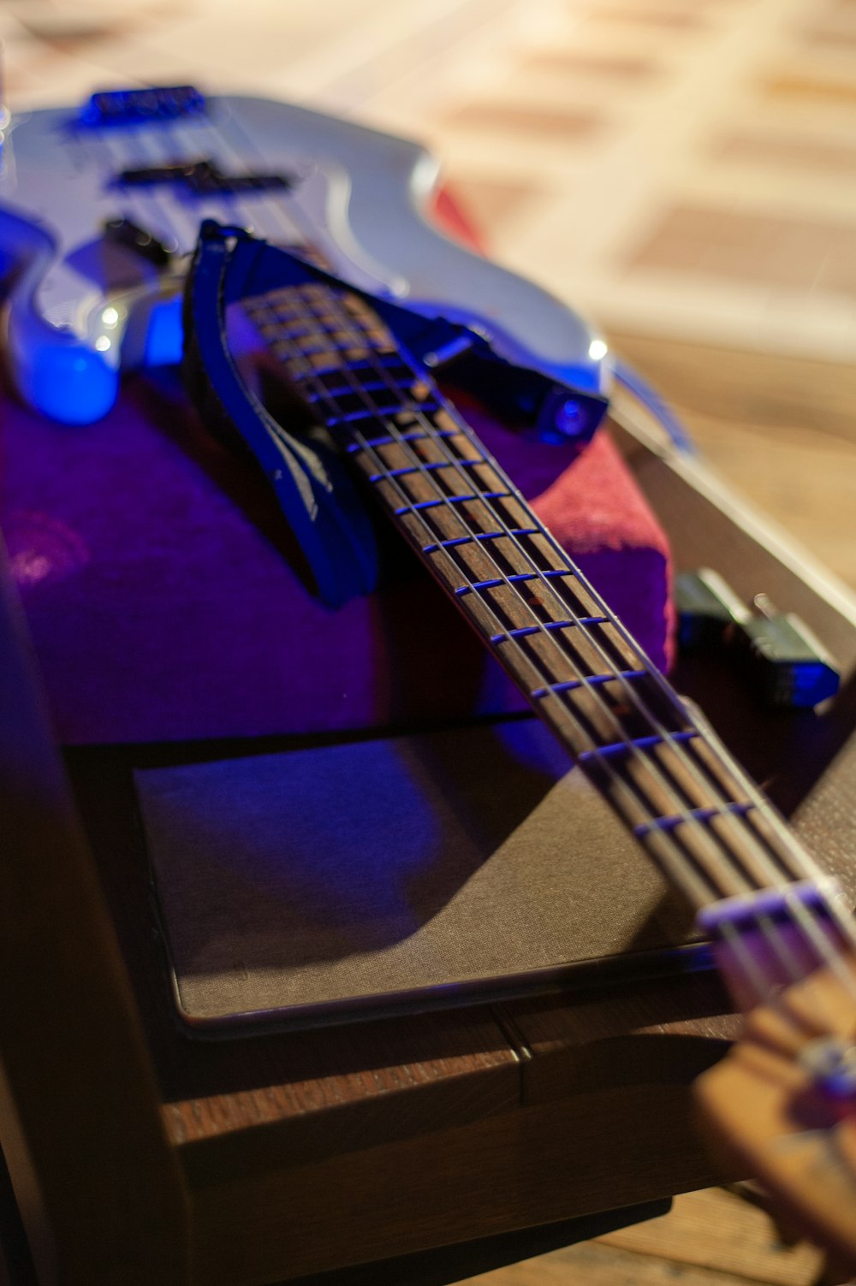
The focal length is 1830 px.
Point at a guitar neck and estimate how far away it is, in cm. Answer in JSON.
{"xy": [533, 602], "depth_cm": 77.2}
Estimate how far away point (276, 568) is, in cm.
91.6
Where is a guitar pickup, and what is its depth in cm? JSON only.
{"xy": [204, 179], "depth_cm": 122.5}
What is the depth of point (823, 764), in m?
0.928
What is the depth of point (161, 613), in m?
0.908
